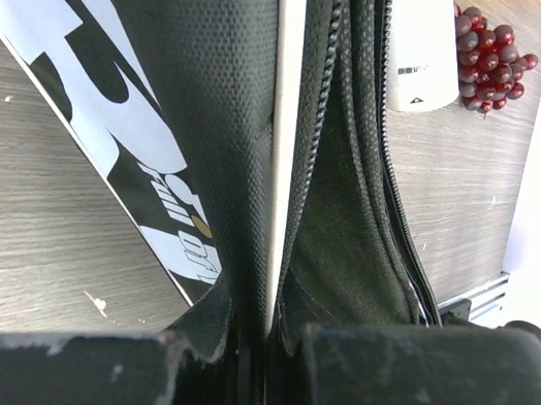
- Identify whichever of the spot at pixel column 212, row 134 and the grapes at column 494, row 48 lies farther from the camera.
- the grapes at column 494, row 48
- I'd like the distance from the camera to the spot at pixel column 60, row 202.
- about 8.7 inches
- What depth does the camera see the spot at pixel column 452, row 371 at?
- about 1.2 inches
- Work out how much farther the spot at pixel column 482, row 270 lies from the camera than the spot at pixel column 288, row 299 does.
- about 24.6 inches
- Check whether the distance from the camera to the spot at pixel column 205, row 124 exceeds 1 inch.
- yes
